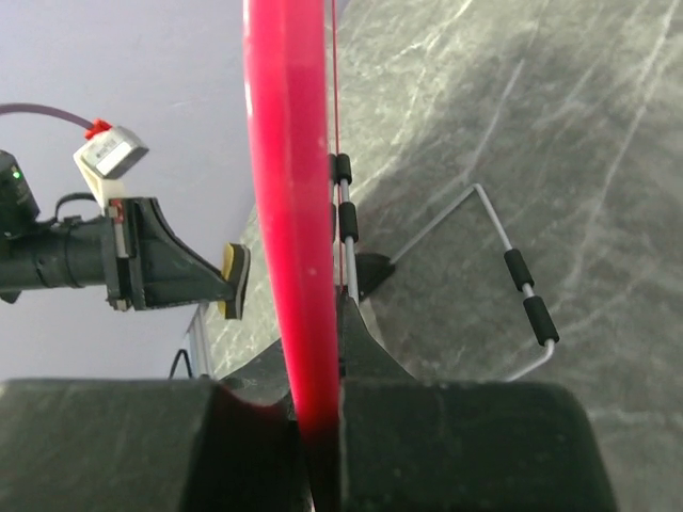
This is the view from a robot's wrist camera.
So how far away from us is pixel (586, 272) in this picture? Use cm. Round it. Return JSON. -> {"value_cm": 23}
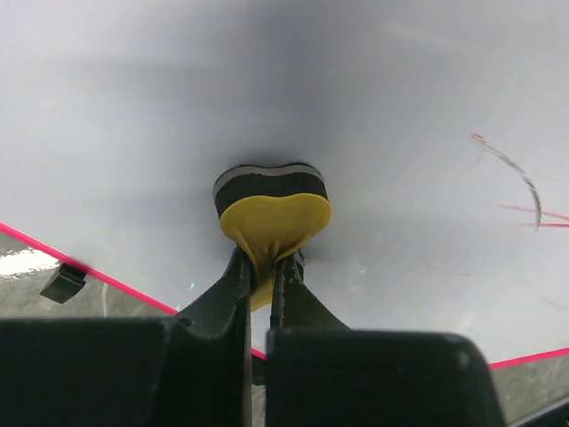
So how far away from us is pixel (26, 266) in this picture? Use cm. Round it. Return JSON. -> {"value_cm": 20}
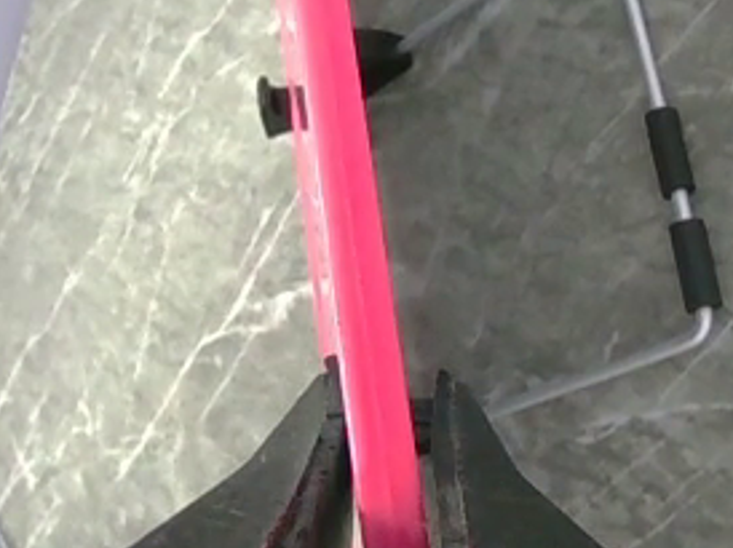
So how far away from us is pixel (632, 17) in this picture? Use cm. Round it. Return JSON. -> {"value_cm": 32}
